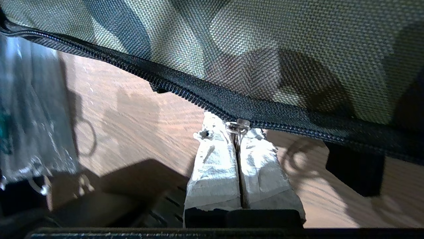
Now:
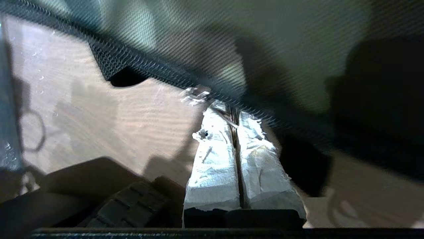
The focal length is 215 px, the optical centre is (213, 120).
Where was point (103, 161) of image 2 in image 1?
[148, 163]
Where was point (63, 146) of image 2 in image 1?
[112, 151]
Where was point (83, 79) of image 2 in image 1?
[127, 88]
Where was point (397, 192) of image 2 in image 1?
out of view
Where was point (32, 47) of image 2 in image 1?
[82, 64]
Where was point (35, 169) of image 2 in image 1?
[89, 172]
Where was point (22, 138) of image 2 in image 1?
[77, 145]
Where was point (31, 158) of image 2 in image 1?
[85, 162]
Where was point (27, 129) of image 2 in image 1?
[80, 137]
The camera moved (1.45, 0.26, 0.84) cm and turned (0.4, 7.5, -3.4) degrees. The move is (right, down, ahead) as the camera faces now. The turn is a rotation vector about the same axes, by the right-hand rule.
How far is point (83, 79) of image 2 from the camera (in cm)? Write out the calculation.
In image 1: (127, 88)
Lens distortion: small
Without the rotation = (127, 88) rotated by (-0.4, -7.5, 3.4) degrees = (95, 81)
Disparity in x = 95 − 83 = 12 px
Pixels from centre = 95 − 213 = -118 px
Depth = (focal length × move right − pixels from centre × move ahead) / disparity = (215 × 1.45 − (-118) × 0.84) / 12 = (311.75 − (-99.12)) / 12 = 410.87 / 12 = 34.2 cm
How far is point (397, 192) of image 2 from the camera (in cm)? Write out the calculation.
In image 1: out of view, so can't triangulate
Depth ≈ 22.9 cm
